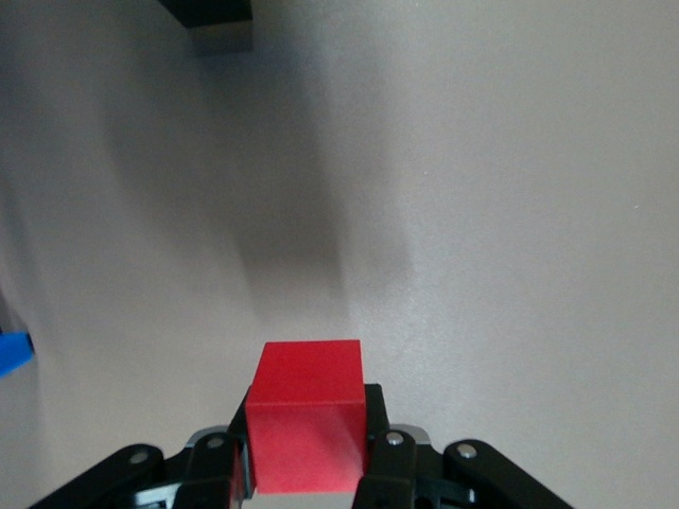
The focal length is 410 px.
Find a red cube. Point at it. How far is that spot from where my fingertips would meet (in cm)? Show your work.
Where the fingertips would meet: at (315, 405), depth ≈ 16.4 cm
Red cube: at (305, 405), depth ≈ 11.7 cm
Forward = object depth − fingertip depth = 11.7 − 16.4 = -4.7 cm
Right of the fingertips ≈ 0.0 cm
Down from the fingertips ≈ -1.7 cm
Total distance = √(forward² + right² + down²) = √((-4.7)² + 0.0² + (-1.7)²) = 5.0 cm
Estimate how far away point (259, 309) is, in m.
0.23
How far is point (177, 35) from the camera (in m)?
0.20
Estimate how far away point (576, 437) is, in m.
0.24
